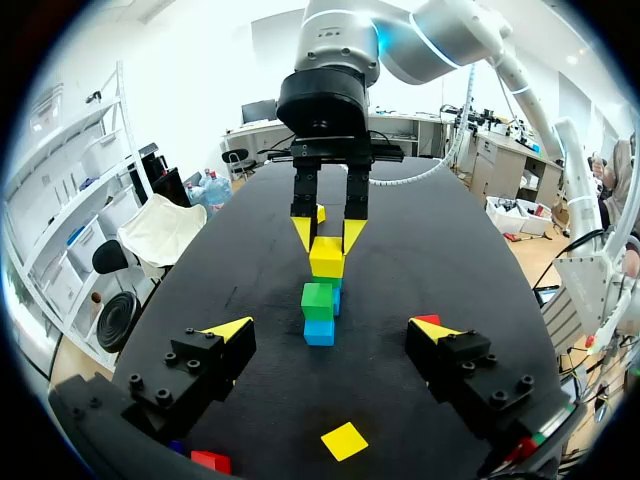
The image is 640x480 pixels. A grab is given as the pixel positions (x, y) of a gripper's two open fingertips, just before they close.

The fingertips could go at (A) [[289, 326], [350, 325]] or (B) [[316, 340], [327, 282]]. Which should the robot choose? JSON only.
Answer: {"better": "A", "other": "blocked"}

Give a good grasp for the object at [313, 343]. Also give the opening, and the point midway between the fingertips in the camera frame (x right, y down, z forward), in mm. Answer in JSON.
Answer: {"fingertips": [[294, 296], [354, 322]], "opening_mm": 81, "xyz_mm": [-8, 74, 235]}

